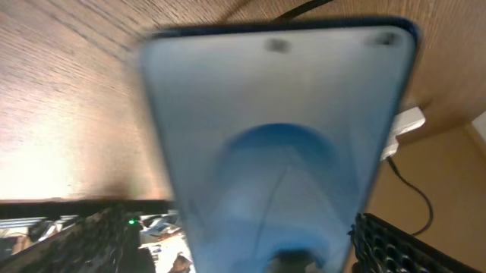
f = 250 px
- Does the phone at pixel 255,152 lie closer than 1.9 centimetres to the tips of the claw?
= No
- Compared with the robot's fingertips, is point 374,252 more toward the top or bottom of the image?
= Bottom
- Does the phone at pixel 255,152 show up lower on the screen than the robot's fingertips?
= No
